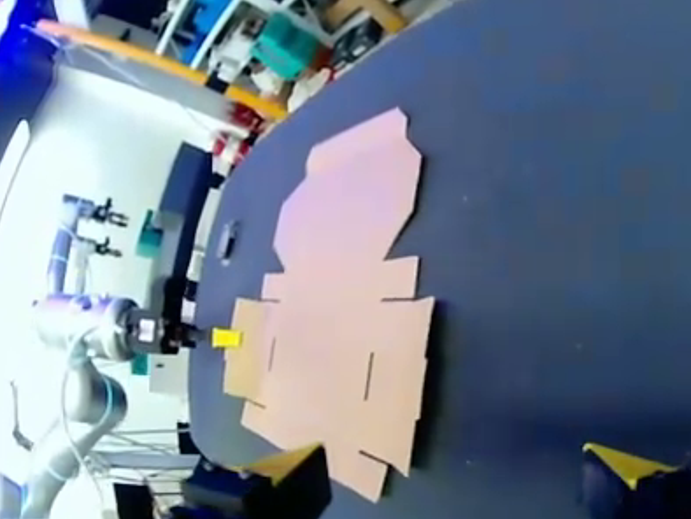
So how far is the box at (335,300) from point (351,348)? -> Straight line: 6.0 cm.
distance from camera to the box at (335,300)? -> The camera is 39.2 cm from the box at (335,300).
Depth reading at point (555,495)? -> The camera is 16.4 cm from point (555,495).
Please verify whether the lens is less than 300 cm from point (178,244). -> yes
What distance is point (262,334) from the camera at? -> It's roughly 51.4 cm from the lens.
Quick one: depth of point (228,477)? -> Point (228,477) sits about 7.6 cm away.
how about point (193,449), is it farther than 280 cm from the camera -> no
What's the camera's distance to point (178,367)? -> Roughly 266.6 cm.
